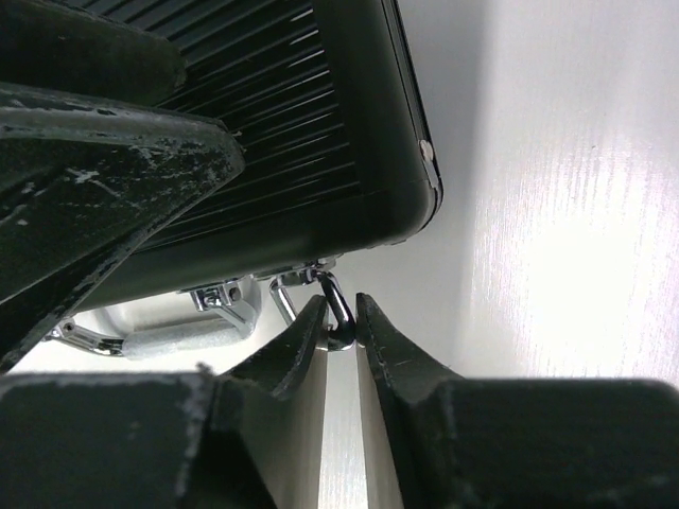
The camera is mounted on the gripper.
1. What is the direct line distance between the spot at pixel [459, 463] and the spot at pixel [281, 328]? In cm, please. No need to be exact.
In the real scene, the spot at pixel [459, 463] and the spot at pixel [281, 328] are separated by 17 centimeters, point to point.
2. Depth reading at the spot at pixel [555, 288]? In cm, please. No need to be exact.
The distance between the lens and the spot at pixel [555, 288] is 15 centimeters.
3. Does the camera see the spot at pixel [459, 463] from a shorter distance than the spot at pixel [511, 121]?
Yes.
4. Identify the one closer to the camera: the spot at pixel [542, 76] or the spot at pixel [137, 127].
Depth-wise, of the spot at pixel [542, 76] and the spot at pixel [137, 127], the nearer is the spot at pixel [137, 127].
